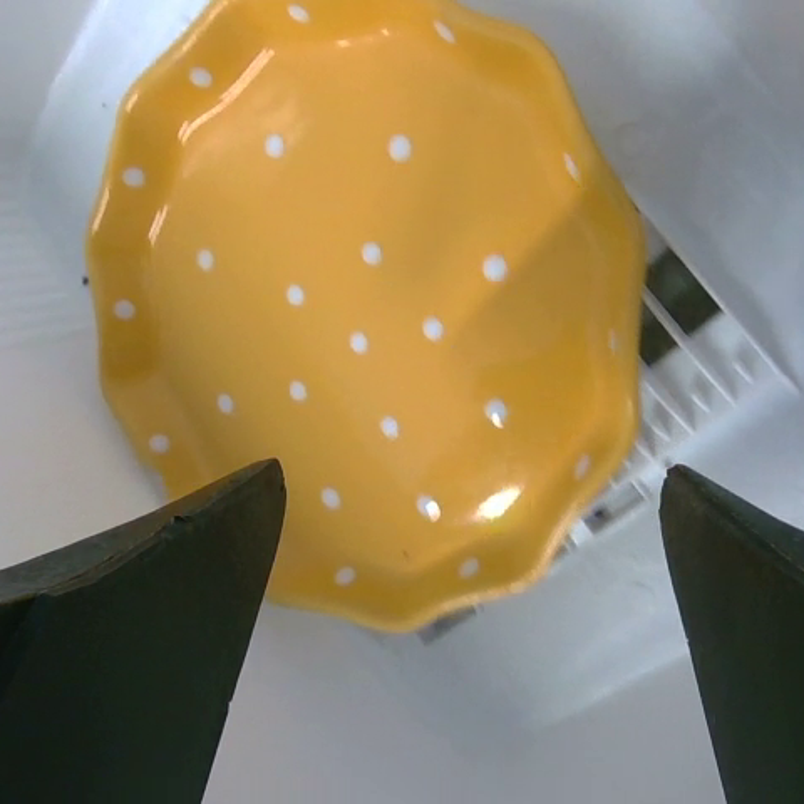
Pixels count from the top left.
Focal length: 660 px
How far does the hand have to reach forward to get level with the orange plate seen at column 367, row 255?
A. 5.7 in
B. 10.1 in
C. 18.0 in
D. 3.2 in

D. 3.2 in

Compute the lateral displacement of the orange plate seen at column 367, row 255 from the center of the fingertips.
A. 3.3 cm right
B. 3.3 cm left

B. 3.3 cm left

